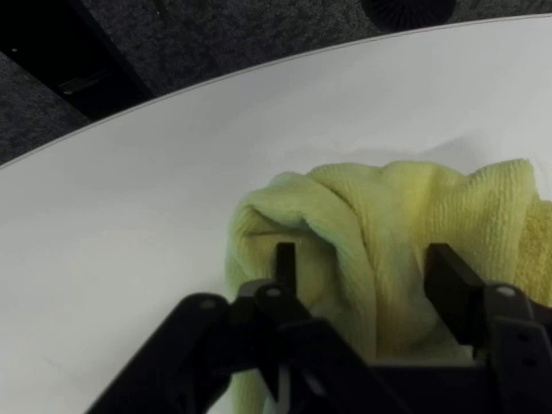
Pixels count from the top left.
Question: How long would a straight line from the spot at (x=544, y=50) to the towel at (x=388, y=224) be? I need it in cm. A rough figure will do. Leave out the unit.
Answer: 13

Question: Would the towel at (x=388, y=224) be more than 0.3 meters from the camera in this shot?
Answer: no

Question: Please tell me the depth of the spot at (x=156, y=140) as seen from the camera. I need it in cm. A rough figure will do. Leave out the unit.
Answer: 20

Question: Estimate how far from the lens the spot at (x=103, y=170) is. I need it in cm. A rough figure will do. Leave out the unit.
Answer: 20

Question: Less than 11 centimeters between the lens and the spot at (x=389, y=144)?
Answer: no

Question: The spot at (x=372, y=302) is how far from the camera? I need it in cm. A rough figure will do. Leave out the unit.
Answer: 16

